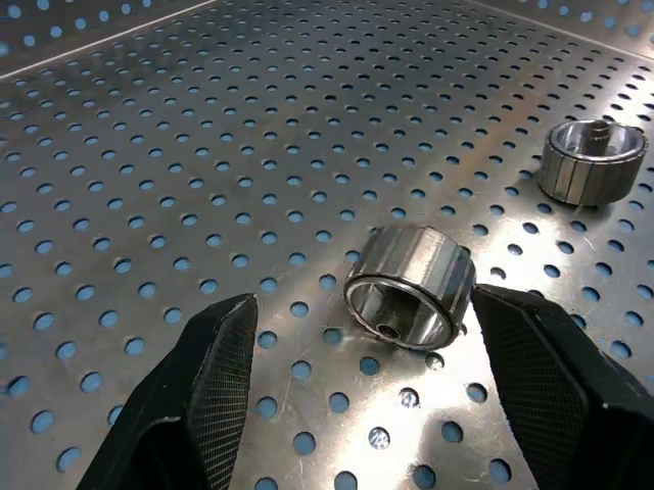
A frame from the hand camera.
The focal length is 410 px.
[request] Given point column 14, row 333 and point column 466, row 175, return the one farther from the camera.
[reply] point column 466, row 175
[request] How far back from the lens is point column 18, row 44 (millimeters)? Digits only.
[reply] 258
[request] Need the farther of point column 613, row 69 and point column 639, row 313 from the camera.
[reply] point column 613, row 69
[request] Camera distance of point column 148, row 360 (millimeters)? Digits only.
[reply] 141
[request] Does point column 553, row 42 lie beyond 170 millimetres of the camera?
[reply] yes
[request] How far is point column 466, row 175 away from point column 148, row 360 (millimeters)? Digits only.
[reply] 166
